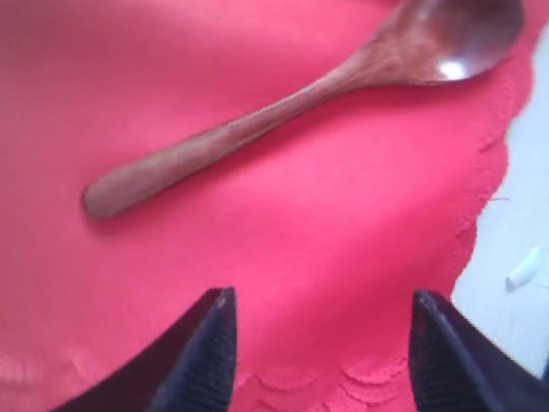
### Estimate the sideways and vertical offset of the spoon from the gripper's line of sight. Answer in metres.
left by 0.01 metres / up by 0.04 metres

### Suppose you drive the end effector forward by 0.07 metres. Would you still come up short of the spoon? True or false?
true

